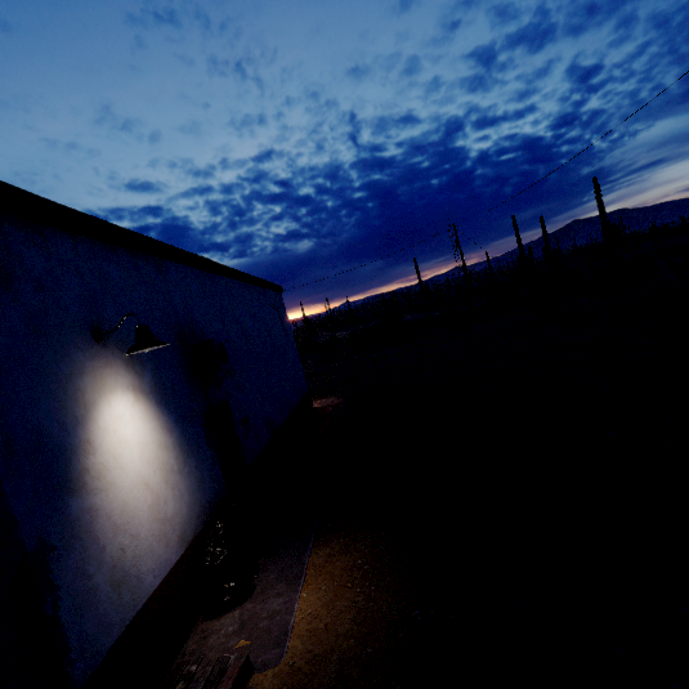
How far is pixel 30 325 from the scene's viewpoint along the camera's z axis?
381 cm

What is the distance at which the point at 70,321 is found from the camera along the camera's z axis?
4324 millimetres

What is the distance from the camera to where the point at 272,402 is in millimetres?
10938

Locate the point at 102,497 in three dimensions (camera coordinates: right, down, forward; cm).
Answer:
(-238, 150, 409)

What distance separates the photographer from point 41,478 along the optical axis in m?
3.48

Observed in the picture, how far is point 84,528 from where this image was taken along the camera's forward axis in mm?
3769

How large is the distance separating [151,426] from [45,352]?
66.1 inches

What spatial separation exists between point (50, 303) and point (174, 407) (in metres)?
2.26

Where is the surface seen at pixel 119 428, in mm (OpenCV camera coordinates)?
(-2500, 928, 4615)

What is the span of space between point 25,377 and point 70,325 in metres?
0.87

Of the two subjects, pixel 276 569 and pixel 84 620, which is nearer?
pixel 84 620

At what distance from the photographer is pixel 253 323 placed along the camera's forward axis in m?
11.1

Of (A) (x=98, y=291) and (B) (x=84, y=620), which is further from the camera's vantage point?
(A) (x=98, y=291)

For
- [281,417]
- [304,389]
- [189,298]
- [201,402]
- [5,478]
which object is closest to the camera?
[5,478]

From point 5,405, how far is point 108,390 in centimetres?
127

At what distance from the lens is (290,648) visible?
13.6 feet

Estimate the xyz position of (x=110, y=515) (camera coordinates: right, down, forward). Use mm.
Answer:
(-2323, 1695, 4120)

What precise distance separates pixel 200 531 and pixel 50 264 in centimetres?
379

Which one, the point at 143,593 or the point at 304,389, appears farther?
the point at 304,389

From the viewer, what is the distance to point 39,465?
349 cm

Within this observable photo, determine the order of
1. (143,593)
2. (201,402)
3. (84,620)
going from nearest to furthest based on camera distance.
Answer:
(84,620)
(143,593)
(201,402)

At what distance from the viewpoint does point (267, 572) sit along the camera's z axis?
222 inches

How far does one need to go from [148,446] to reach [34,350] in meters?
1.79
